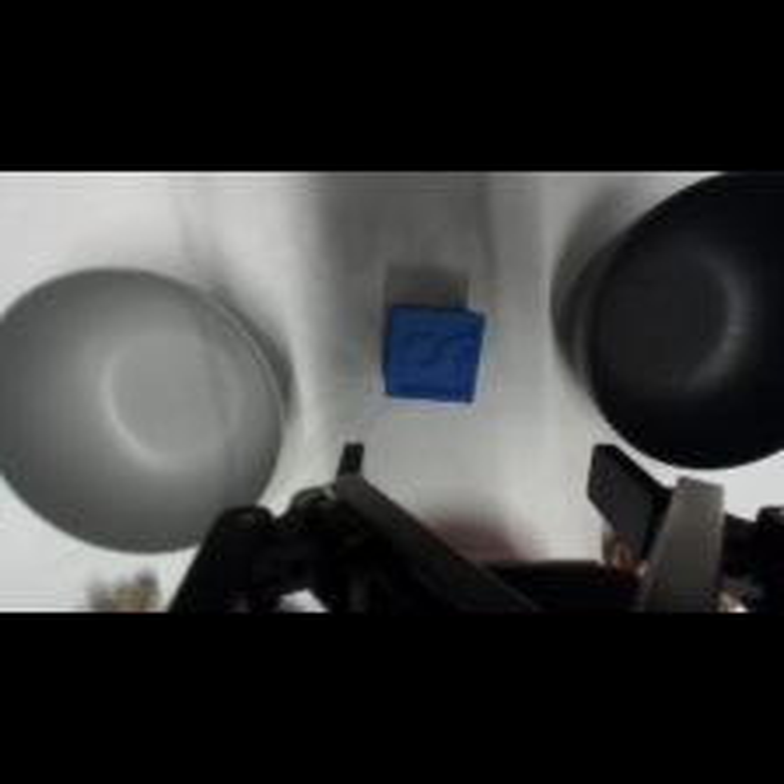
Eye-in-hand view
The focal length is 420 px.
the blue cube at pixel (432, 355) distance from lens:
0.259 m
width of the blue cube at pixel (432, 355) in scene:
0.054 m
